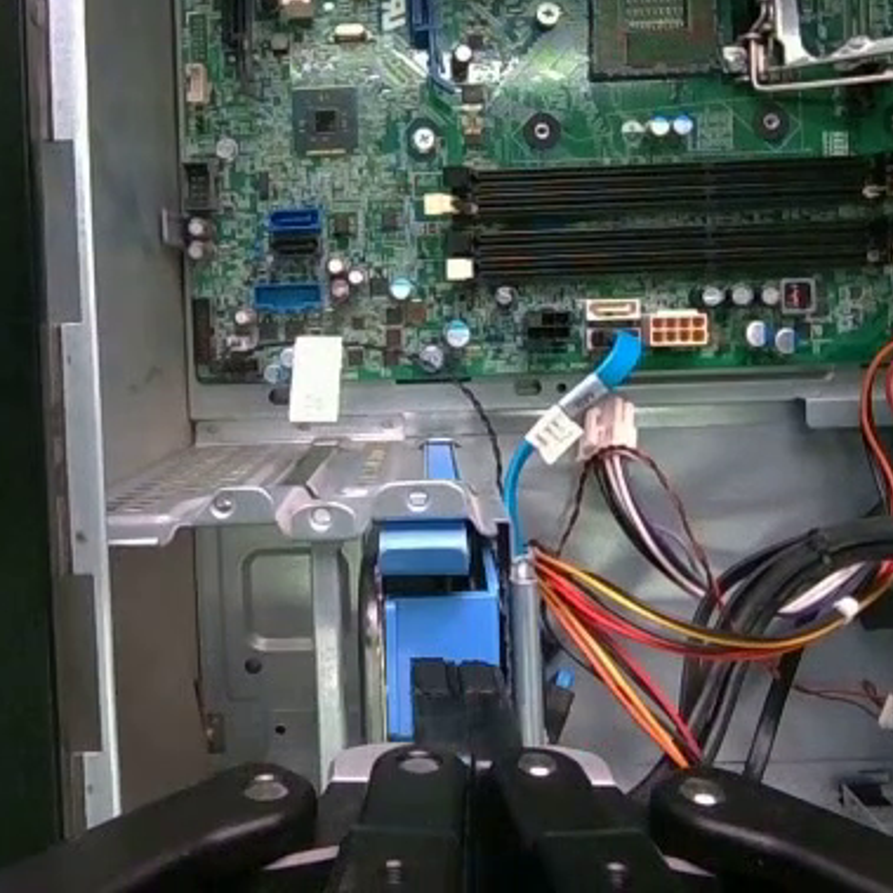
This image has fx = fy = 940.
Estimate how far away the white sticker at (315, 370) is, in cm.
27.0
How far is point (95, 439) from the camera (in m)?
0.16
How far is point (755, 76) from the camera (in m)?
0.30
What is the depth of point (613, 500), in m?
0.30
